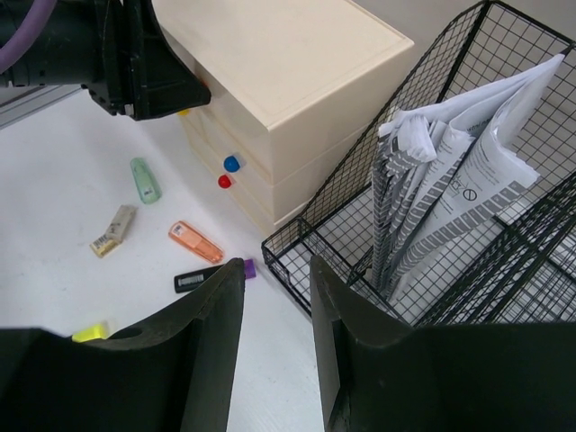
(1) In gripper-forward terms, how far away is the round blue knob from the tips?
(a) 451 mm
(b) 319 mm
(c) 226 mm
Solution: (c) 226 mm
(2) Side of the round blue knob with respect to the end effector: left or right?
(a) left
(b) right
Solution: (a) left
